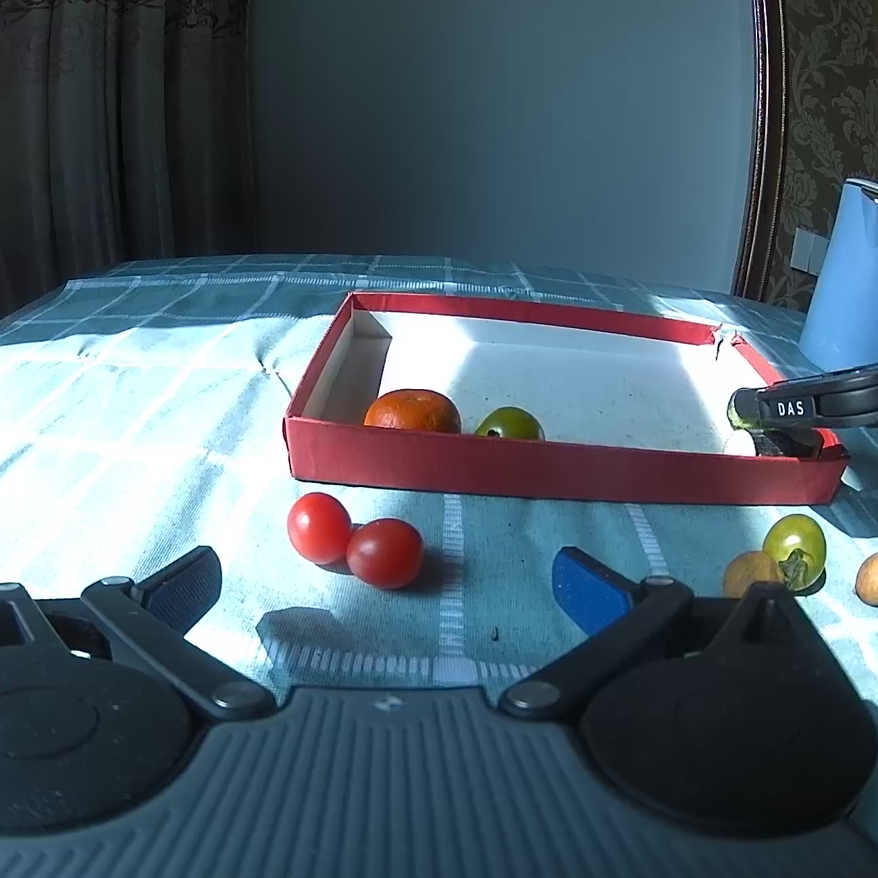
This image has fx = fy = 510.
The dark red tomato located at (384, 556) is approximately 0.027 meters in width.
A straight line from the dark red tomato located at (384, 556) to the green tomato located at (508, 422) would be 0.089 meters long.
